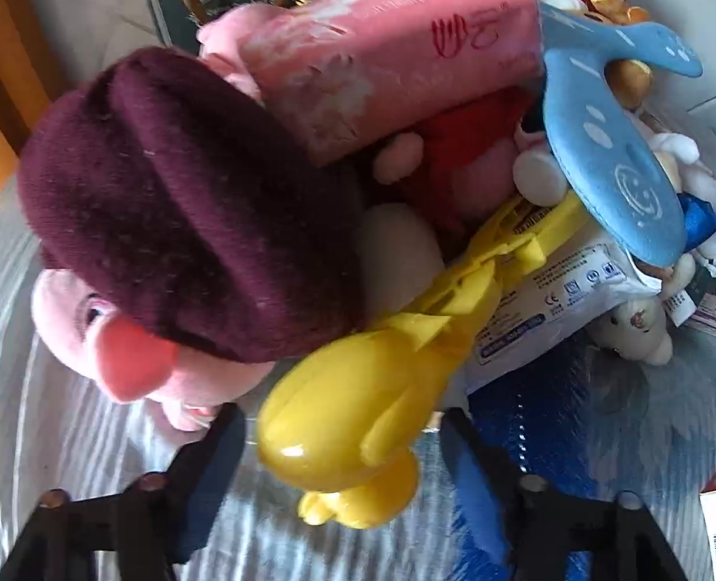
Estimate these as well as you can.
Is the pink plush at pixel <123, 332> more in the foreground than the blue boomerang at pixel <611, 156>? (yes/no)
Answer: No.
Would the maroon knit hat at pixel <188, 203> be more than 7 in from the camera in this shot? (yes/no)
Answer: No.
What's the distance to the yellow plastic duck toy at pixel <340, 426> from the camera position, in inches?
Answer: The camera is 3.1 in from the yellow plastic duck toy at pixel <340, 426>.
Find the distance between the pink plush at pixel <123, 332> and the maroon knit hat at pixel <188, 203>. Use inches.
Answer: Around 2.1 in.
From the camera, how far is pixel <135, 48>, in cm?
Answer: Depth: 41.2 cm.
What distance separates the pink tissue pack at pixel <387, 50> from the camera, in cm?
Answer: That's 9.8 cm.
